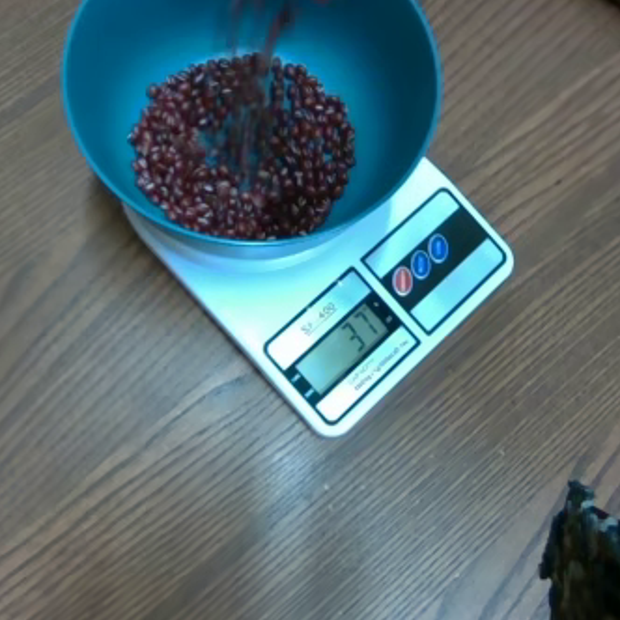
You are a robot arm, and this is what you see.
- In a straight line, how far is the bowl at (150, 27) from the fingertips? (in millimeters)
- The gap from the gripper tips to the bowl at (150, 27) is around 287 millimeters.
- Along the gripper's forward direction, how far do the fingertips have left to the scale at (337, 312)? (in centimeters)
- Along where the gripper points, the separation between its tips and the scale at (337, 312) is 22.1 centimeters.
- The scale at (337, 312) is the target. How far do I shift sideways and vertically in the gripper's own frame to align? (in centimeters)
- To line the gripper up with the scale at (337, 312) in its own frame, it should move 3.7 centimeters to the right and 6.9 centimeters down.
